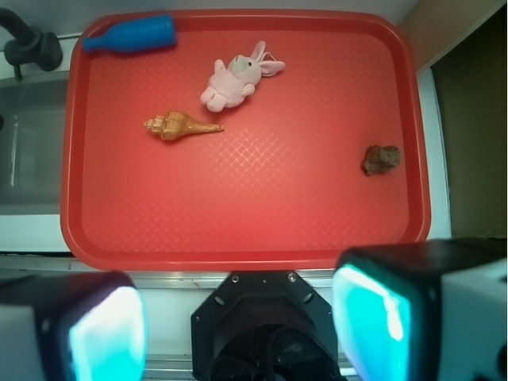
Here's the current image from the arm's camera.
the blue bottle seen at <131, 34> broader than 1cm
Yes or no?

yes

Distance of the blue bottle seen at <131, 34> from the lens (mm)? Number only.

285

